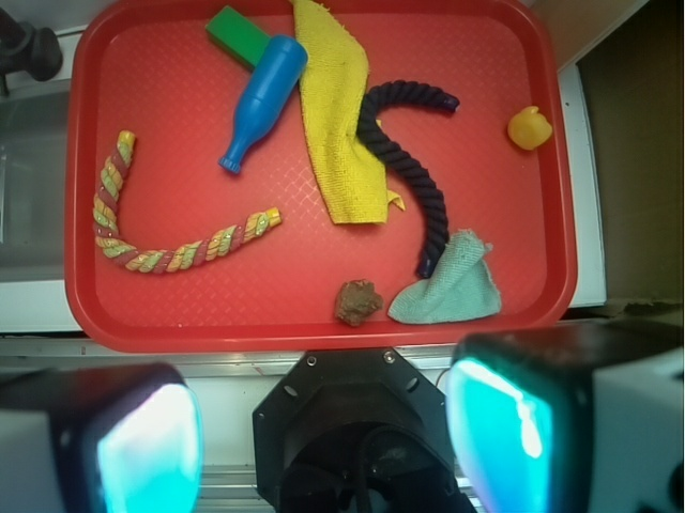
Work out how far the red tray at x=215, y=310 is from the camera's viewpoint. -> Approx. 27.7 centimetres.
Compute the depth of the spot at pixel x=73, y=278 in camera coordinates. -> Approx. 26.0 centimetres.
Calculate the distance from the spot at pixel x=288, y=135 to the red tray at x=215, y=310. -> Approx. 15.2 centimetres.
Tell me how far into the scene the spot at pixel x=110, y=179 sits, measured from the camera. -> Approx. 26.7 centimetres.
